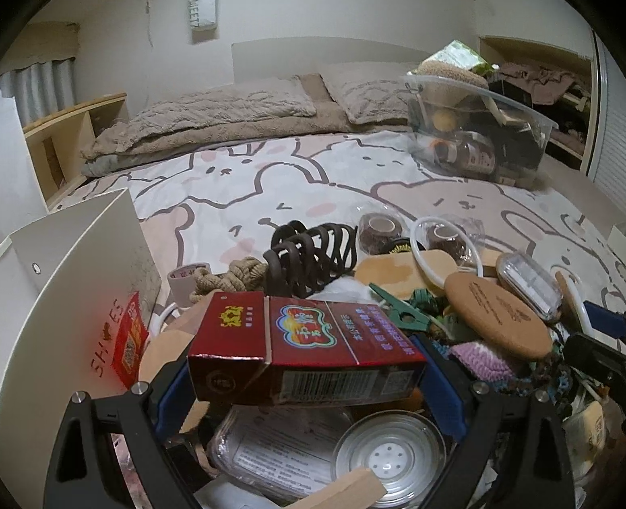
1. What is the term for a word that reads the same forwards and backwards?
Such a word is called a palindrome.
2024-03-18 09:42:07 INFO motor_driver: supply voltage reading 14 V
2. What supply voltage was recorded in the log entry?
The recorded supply voltage was 14 V.
3. I want to know how far the bunny-print bed at pixel (x=310, y=184) is from the camera.
Looks like 39.4 cm.
4. Point (x=361, y=246) nearer to the lens than the red cigarette box at pixel (x=305, y=349)? Write 1 for yes and 0 for no.
0
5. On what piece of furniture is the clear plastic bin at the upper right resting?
On the bed
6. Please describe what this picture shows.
The picture shows a gripper holding a dark red box above a pile of assorted small items, with a bed covered in cartoon-animal bedding behind it.
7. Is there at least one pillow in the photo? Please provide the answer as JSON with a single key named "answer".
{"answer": "yes"}
